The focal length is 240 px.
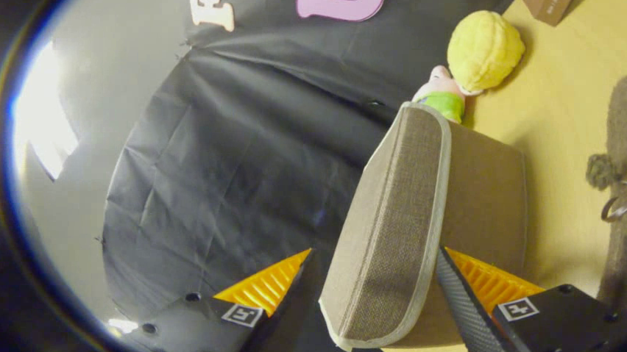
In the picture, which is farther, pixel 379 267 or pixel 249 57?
pixel 249 57

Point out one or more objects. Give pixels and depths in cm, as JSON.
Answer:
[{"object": "yellow wooden table", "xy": [565, 98], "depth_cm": 14.5}]

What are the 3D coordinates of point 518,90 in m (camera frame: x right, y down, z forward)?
(0.295, -0.146, 0.240)

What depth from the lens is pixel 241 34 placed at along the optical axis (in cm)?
90.2

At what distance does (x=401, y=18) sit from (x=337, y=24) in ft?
0.75

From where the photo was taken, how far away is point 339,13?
24.79 inches

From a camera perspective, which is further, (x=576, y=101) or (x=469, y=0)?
(x=469, y=0)

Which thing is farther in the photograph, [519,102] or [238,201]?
[238,201]

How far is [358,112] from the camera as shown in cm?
92.5

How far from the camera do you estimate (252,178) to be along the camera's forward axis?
0.91 meters

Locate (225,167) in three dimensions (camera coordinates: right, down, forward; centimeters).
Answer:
(-35.7, -3.4, 93.0)

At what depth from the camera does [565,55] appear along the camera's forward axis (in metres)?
0.13

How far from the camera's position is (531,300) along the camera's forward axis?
0.05 m

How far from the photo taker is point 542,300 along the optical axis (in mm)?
46

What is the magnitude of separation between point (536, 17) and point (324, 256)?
3.057 ft

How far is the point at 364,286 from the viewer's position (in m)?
0.13

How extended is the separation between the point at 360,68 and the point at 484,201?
812 millimetres

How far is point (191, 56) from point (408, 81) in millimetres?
1190
